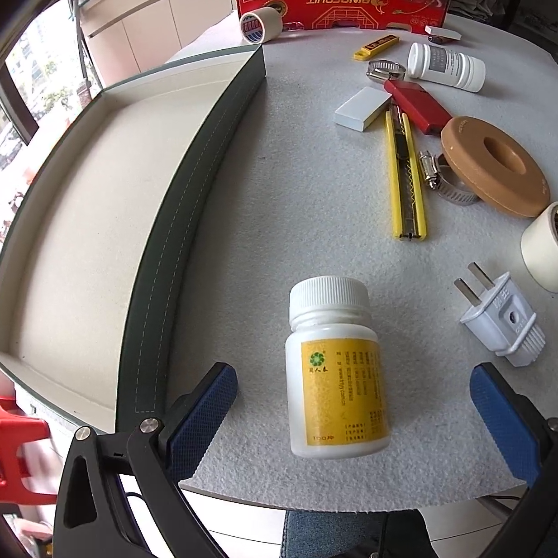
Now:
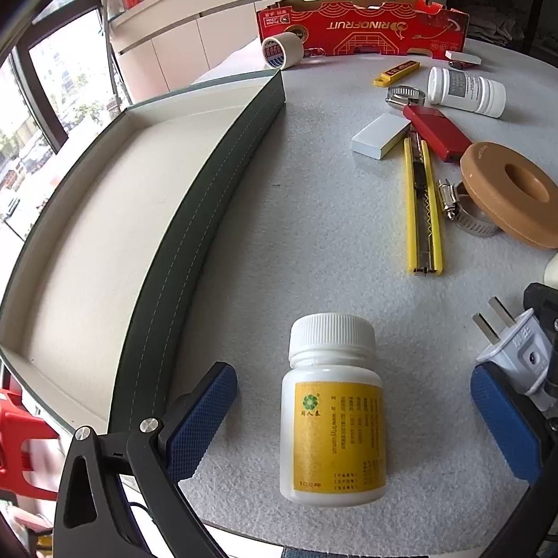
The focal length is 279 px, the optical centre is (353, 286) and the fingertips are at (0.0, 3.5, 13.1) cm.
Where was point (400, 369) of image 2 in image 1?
[391, 328]
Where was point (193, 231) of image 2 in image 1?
[183, 207]
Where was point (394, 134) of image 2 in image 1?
[376, 107]
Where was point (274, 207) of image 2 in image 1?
[261, 179]
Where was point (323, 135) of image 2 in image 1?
[305, 108]
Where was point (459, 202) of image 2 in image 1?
[440, 172]
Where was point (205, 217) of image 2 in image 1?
[194, 193]
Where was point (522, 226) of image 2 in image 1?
[500, 196]
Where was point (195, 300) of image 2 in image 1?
[189, 274]
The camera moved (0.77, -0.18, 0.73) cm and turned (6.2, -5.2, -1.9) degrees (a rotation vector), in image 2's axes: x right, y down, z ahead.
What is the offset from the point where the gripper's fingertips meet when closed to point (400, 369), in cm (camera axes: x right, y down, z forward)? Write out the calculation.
In image 1: (391, 328)
Lens distortion: small
Corrected for the turn = (391, 328) rotated by (-6.2, 5.2, 1.9) degrees = (416, 362)
Disparity in x = 416 - 400 = 16 px
Pixels from centre = 416 - 353 = 63 px
Depth = (focal length * move right - pixels from centre * move ahead) / disparity = (279 * 0.77 - 63 * 0.73) / 16 = (214.83 - 45.99) / 16 = 168.84 / 16 = 10.6 cm
Right of the camera ≈ 1.9 cm
Down from the camera ≈ 3.3 cm
Offset = (right, down, depth) - fingertips = (1.9, 3.3, 10.6) - (0.0, 3.5, 13.1) = (1.9, -0.2, -2.5) cm
Between the fingers? yes
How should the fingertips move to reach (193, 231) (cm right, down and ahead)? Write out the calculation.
In image 1: (183, 207)
Lens distortion: too large to triangulate
Depth ≈ 12.3 cm
Right of the camera ≈ -8.1 cm
Down from the camera ≈ -2.8 cm
Offset = (right, down, depth) - fingertips = (-8.1, -2.8, 12.3) - (0.0, 3.5, 13.1) = (-8.1, -6.3, -0.8) cm
Between the fingers? no
